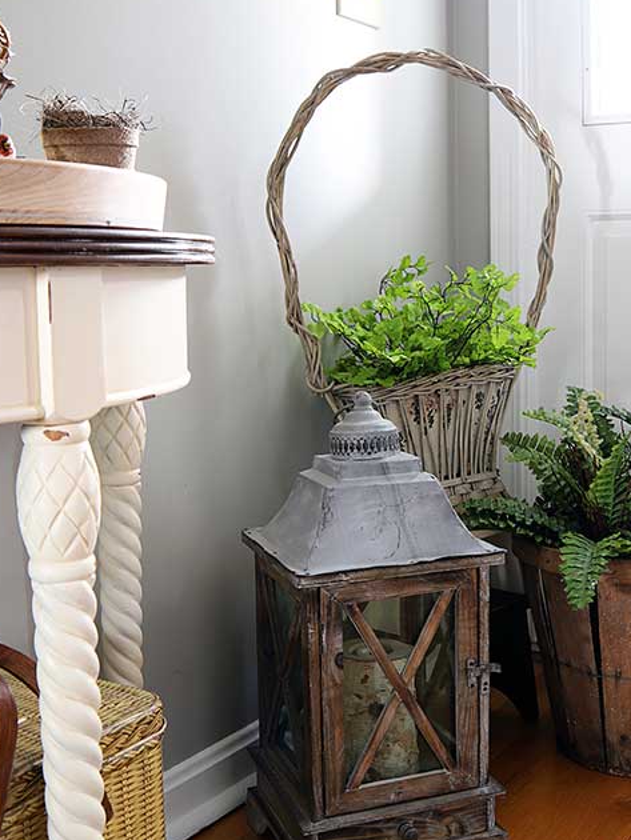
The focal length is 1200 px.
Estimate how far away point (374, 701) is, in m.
1.336
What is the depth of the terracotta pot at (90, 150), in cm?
106.4
